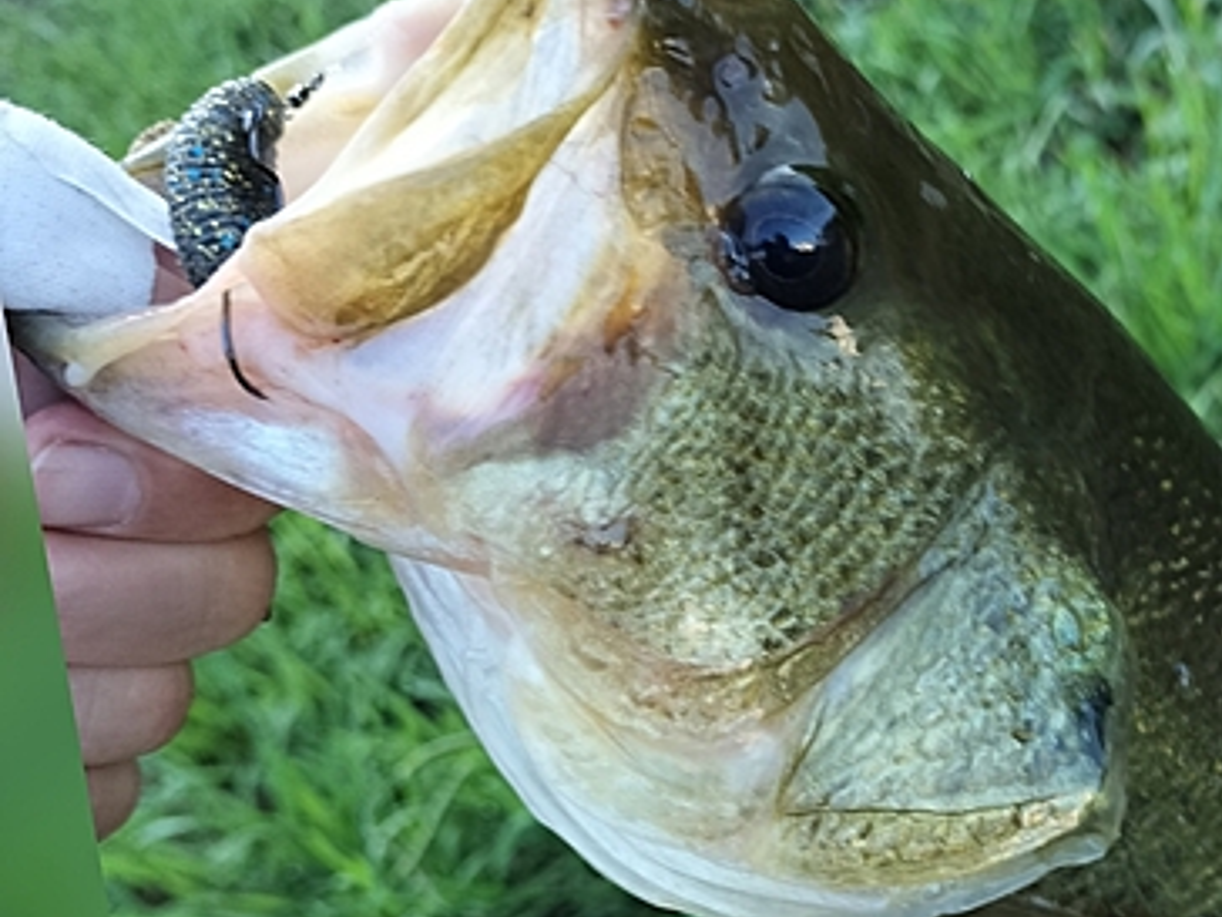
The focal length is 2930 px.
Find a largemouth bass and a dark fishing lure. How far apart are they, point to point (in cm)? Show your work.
Largemouth bass: pixel (881, 619), depth ≈ 48.4 cm
Dark fishing lure: pixel (226, 169), depth ≈ 44.9 cm
Difference across the image ≈ 12.2 cm
Depth difference = 48.4 − 44.9 = 3.5 cm
Distance = √(difference across the image² + depth difference²) = √(12.2² + 3.5²) = 12.7 cm
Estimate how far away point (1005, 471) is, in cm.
48.6
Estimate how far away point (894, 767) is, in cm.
48.9
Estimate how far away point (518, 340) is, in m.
0.444
